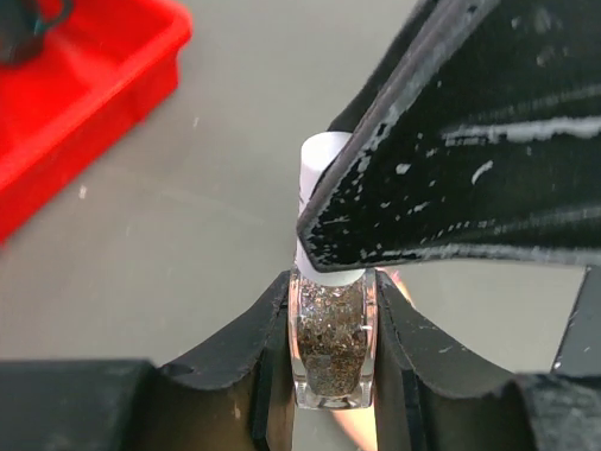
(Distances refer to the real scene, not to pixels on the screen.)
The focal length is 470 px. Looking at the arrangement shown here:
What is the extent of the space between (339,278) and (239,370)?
3.7 cm

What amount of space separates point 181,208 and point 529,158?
0.354m

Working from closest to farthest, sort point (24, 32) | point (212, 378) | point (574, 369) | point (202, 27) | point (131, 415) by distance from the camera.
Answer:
1. point (131, 415)
2. point (212, 378)
3. point (574, 369)
4. point (24, 32)
5. point (202, 27)

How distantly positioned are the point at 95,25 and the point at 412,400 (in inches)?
19.15

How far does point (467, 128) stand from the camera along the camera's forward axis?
6.6cm

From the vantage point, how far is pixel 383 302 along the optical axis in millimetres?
115

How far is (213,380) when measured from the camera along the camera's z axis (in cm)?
6.9

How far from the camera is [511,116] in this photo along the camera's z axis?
0.063m

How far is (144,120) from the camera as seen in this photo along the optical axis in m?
0.426

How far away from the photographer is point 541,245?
0.074 m

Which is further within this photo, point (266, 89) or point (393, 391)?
point (266, 89)

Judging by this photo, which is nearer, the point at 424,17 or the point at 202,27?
the point at 424,17

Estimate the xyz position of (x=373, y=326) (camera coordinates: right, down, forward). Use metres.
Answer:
(0.017, 0.023, 0.106)

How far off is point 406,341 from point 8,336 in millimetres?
343

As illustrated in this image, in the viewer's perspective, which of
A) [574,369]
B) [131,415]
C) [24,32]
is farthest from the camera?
[24,32]

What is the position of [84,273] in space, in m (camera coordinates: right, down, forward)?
(-0.164, 0.037, 0.364)

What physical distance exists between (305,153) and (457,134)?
3.2 centimetres

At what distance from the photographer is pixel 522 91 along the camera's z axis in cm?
6.1

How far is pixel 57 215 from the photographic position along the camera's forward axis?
0.381m

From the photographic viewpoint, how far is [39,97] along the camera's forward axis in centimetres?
42.2

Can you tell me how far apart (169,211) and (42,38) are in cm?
19.6

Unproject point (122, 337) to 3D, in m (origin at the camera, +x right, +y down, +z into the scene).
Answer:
(-0.129, 0.082, 0.347)

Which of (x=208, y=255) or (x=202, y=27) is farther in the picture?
(x=202, y=27)
